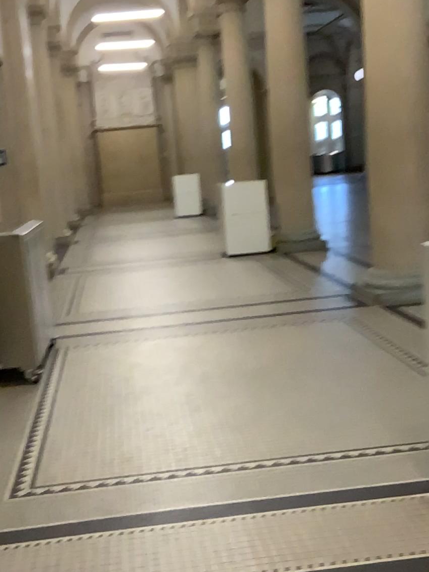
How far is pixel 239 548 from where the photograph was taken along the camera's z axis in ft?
9.50

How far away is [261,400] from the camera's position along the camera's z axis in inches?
178

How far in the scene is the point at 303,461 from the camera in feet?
12.0

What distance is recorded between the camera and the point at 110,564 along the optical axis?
285 centimetres

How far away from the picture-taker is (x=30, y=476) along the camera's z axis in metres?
3.70

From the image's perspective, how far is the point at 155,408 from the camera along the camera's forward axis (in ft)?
14.9

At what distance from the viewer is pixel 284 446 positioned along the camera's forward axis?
3849mm

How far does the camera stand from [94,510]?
10.8 feet

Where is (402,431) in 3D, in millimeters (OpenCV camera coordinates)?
(903, 700, 3927)

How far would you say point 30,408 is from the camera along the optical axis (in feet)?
15.4
